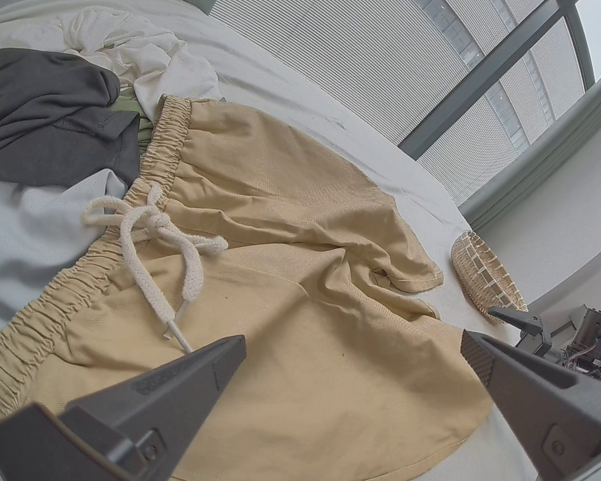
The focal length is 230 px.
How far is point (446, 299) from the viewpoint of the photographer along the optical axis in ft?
1.19

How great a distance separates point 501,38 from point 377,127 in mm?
1006

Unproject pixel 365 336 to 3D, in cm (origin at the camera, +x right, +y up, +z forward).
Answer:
(5.8, -9.1, 20.3)

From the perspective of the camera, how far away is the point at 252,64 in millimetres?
536

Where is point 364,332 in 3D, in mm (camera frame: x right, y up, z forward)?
(57, -86, 202)

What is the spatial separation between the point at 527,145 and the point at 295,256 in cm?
204.2

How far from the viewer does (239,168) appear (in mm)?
209

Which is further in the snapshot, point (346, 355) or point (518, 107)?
point (518, 107)

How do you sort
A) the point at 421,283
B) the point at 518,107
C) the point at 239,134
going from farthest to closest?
the point at 518,107 → the point at 421,283 → the point at 239,134

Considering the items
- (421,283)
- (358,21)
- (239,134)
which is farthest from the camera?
(358,21)

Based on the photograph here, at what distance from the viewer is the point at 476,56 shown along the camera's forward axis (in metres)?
0.84

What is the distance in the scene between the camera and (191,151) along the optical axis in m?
0.19

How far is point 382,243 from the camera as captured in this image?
300 millimetres

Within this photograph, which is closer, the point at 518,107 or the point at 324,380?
the point at 324,380

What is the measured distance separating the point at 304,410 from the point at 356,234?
18.0 cm

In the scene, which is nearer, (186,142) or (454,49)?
(186,142)

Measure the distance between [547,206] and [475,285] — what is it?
5.747 ft

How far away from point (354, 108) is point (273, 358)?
1.31m

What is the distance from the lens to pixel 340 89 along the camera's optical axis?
106.4cm

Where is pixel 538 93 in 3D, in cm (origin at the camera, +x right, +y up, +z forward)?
(154.4, 97.7, 82.4)

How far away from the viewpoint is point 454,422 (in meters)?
0.18

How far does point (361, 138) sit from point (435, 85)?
0.83m

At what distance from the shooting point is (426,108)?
1.13 metres
